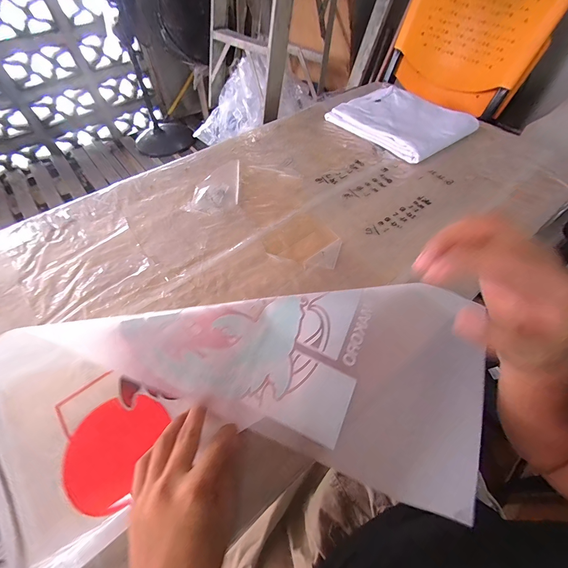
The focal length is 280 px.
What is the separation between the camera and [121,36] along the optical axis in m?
1.61

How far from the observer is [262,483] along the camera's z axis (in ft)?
0.94

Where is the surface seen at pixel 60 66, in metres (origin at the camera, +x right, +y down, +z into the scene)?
(-1.385, -1.344, 1.745)

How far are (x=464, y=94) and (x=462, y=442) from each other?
124.6cm

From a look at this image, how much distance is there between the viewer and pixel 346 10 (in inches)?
44.18

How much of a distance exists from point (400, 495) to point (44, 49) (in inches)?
101.97

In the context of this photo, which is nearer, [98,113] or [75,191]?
[75,191]

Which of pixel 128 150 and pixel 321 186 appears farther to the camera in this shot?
pixel 128 150

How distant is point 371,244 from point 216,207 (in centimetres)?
27.0

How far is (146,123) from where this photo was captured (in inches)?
86.12

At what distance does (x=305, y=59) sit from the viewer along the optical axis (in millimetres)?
1313

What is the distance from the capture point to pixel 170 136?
1.91m

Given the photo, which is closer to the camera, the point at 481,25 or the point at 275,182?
the point at 275,182

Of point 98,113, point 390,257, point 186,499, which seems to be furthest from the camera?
point 98,113

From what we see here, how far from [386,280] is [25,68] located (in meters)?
2.44

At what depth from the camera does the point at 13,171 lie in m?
1.86

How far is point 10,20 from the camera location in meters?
1.50

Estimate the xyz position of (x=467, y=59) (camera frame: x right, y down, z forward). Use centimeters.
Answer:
(65.6, -80.3, 100.9)

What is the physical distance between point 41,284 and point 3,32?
2103 mm

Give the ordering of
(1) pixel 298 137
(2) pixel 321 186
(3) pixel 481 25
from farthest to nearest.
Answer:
(3) pixel 481 25
(1) pixel 298 137
(2) pixel 321 186

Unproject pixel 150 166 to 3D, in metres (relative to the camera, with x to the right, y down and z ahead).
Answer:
(-0.917, -0.807, 1.935)

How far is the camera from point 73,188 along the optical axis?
5.887ft

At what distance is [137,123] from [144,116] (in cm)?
7.1
